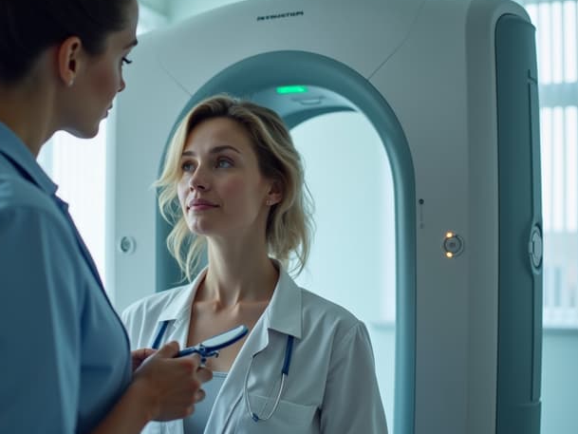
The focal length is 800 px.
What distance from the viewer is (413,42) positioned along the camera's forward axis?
5.76 ft

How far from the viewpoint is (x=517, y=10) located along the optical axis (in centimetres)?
184

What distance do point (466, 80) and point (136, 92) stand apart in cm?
84

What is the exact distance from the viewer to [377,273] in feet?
11.7

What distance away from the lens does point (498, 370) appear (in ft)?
5.54

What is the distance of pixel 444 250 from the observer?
1709 millimetres

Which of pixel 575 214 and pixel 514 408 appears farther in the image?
pixel 575 214

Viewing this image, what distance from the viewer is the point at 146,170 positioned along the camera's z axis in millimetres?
1996

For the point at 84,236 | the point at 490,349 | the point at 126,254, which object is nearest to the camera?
the point at 490,349

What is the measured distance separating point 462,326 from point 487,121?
44 centimetres

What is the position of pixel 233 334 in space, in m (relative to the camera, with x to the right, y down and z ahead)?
(-0.07, 0.15, 1.01)

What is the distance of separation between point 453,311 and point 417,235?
0.18 m

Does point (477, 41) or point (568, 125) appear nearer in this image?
point (477, 41)

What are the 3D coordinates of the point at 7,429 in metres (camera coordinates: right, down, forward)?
(-0.22, 0.17, 0.63)

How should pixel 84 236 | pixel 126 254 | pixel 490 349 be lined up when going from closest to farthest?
pixel 490 349 → pixel 126 254 → pixel 84 236

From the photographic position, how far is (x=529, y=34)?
184 cm

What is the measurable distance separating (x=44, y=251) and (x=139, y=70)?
1.44 metres

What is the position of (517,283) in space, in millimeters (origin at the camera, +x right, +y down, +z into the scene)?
(489, 142, 1713)

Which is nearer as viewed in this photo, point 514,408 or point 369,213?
point 514,408

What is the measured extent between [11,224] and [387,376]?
3.02 metres

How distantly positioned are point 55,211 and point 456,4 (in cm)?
129

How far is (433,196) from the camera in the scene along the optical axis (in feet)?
5.66

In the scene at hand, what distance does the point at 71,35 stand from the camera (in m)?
0.76
